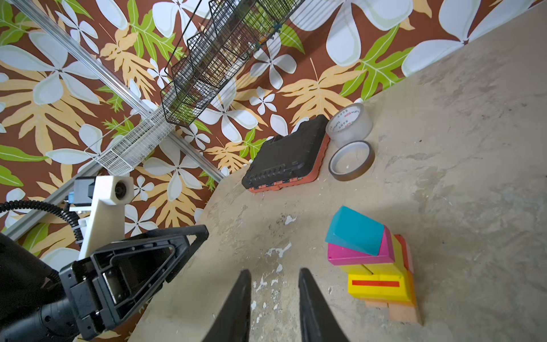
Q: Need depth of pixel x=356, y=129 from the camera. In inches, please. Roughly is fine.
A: 16 in
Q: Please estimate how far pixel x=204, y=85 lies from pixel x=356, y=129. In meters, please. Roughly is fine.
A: 0.51 m
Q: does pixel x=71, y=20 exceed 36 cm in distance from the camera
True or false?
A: True
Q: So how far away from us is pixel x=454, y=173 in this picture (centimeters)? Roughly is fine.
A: 25 cm
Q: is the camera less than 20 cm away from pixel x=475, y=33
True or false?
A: False
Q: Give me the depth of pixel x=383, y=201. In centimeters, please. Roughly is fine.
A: 30 cm
